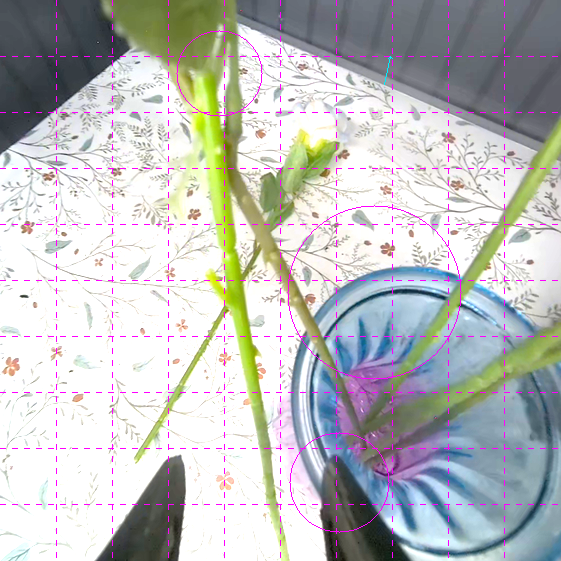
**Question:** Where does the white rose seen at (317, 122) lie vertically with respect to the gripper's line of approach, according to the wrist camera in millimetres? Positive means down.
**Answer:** -66

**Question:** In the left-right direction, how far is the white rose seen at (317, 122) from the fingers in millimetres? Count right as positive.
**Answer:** +80

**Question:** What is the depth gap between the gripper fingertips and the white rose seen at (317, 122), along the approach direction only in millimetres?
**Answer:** 382

